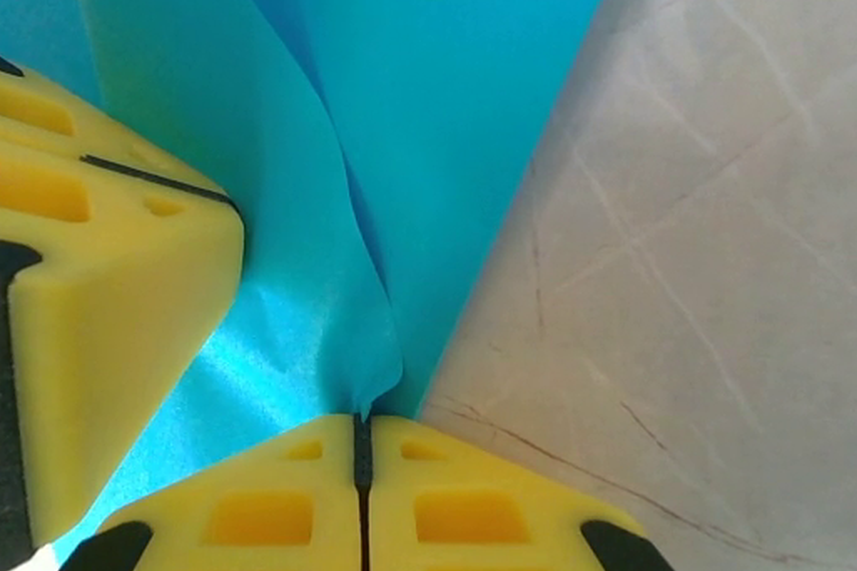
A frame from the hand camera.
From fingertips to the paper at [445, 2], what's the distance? around 6.2 centimetres
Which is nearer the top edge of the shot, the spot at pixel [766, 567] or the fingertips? the fingertips
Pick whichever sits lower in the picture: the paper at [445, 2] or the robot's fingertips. the robot's fingertips
